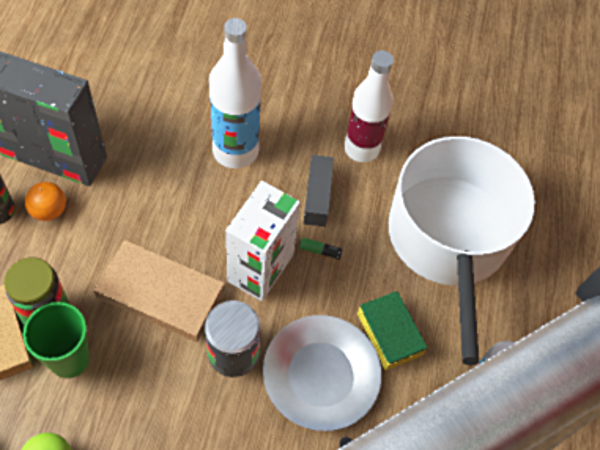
Along the camera's viewing axis, the block at (318, 191) is 1.3 meters out.
Relative to the camera, the bottle at (235, 101) sits at a depth of 1.2 meters.
The surface at (167, 315) lies at roughly 1.2 meters from the camera.
From the lens, the surface at (254, 11) is about 1.5 meters away.
The camera's distance to the surface at (49, 321) comes out to 1.1 meters.
